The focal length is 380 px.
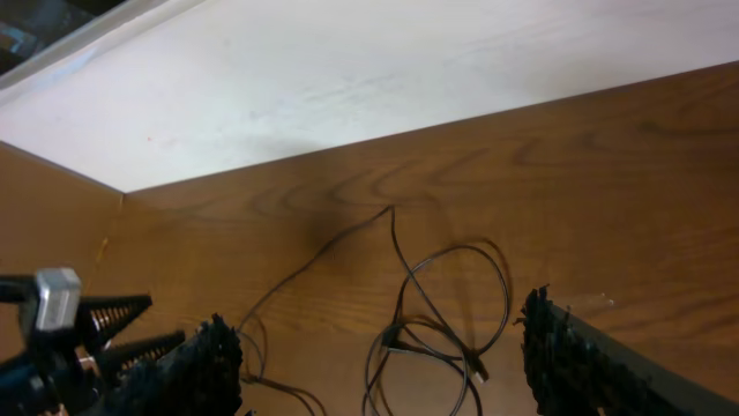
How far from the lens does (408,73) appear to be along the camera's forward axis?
0.549m

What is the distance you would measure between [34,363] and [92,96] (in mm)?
522

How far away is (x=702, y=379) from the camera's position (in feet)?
1.264

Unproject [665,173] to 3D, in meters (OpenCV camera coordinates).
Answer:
(0.382, -0.041, 0.472)

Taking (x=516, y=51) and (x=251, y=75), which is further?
(x=251, y=75)

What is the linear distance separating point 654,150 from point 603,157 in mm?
58

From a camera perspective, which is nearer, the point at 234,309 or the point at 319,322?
the point at 319,322

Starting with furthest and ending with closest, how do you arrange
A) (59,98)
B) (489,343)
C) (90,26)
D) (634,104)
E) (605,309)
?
1. (59,98)
2. (90,26)
3. (634,104)
4. (489,343)
5. (605,309)

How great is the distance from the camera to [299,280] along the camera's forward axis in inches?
26.33

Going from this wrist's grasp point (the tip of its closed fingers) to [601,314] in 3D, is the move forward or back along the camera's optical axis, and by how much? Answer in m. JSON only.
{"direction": "forward", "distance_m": 0.352}

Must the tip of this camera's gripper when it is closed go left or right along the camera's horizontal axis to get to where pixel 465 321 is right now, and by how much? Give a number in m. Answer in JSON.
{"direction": "right", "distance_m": 0.138}

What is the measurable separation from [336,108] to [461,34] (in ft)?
0.781

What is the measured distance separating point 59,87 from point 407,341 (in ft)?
2.375

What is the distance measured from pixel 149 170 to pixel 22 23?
0.383 metres

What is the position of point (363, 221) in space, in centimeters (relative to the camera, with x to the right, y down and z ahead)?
(-0.5, 2.6, 65.4)

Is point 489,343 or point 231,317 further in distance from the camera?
point 231,317

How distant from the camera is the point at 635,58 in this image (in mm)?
492

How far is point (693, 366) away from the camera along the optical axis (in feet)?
1.287

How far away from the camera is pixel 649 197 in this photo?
470 mm

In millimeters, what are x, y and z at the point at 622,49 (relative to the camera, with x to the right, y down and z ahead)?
(332, -203, 479)

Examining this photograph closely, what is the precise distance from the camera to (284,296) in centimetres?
67.0

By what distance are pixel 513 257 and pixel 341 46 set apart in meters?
0.374

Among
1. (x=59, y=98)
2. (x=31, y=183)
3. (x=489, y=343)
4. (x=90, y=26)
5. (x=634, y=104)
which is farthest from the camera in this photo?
(x=31, y=183)

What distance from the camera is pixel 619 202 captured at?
48.4cm

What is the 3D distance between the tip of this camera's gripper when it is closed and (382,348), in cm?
49.1

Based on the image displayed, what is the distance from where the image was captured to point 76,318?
0.379m

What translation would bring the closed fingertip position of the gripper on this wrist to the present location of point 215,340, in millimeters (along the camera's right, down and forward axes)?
(-35, -3, -7)
